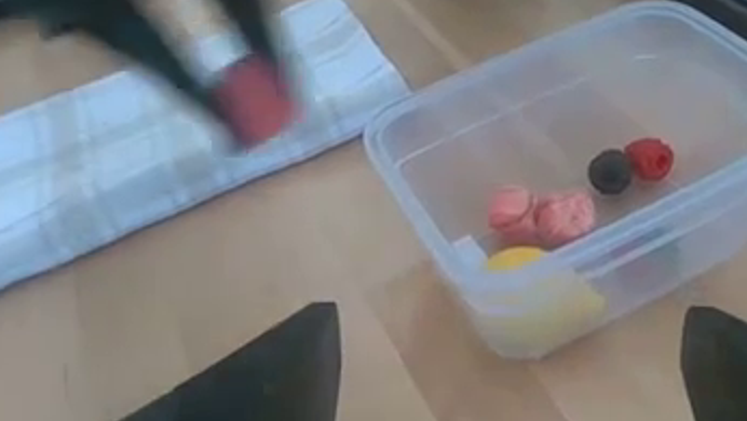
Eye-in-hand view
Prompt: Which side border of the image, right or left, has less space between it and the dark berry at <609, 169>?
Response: right

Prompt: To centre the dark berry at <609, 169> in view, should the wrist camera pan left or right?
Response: right

